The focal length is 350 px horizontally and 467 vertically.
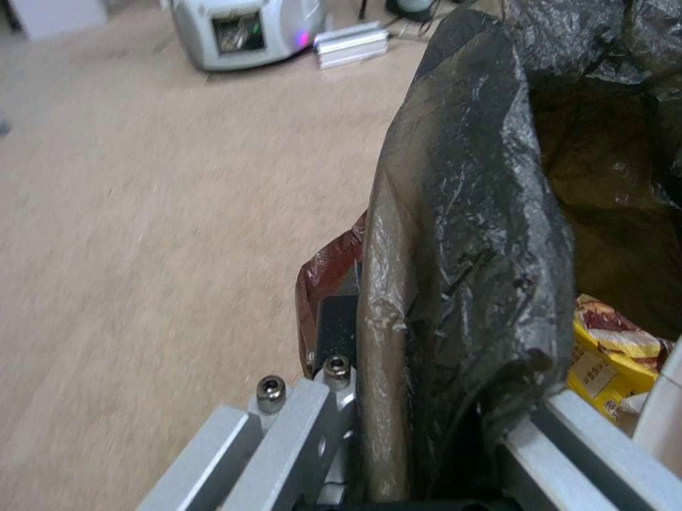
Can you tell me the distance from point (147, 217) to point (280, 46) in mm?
630

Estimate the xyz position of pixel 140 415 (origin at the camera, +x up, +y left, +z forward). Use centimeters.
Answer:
(-18.1, 30.7, 52.8)

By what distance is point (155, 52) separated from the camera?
1.405 metres

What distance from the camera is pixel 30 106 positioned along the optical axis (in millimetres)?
1234

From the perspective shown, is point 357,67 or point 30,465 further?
point 357,67

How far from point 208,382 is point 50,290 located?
0.444 m

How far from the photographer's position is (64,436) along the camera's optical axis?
1.719ft

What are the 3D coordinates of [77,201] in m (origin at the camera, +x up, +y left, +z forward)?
(0.112, 0.682, 0.891)

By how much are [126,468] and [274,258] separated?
340mm

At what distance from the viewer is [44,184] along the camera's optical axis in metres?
0.954

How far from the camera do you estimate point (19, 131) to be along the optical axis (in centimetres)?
113.0

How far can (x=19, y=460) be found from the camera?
510mm

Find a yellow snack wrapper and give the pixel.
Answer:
(611, 352)

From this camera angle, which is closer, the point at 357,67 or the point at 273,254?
the point at 273,254

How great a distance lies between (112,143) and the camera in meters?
1.033

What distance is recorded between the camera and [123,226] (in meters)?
0.800

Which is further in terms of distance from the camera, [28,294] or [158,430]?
[28,294]
